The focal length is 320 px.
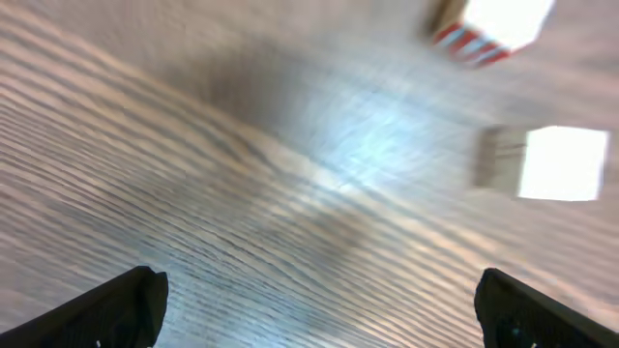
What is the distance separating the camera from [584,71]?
16.8cm

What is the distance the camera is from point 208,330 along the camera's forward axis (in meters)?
0.158

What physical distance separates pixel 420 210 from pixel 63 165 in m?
0.174

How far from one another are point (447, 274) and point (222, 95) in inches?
5.87

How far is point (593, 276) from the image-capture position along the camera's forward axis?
0.180m

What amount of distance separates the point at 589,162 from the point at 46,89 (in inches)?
9.69

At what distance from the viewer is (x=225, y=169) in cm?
15.2

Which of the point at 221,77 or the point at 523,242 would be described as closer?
the point at 221,77

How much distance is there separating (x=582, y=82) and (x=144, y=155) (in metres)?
0.231

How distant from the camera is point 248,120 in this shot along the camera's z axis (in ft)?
0.496

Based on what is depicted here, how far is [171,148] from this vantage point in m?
0.148

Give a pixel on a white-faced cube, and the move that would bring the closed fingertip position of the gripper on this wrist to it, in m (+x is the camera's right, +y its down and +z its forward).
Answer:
(560,161), offset (0.112, -0.040, 0.043)

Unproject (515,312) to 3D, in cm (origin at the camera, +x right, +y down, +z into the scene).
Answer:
(4.8, 3.2, 7.3)

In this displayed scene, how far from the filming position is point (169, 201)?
0.150 metres

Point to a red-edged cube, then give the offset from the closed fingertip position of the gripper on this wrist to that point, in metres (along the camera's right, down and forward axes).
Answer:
(488, 23), offset (0.075, -0.096, 0.033)

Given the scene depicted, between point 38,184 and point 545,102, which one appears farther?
point 545,102

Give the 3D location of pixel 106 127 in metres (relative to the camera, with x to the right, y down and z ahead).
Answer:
(-0.094, -0.022, 0.144)

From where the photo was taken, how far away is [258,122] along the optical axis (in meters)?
0.152
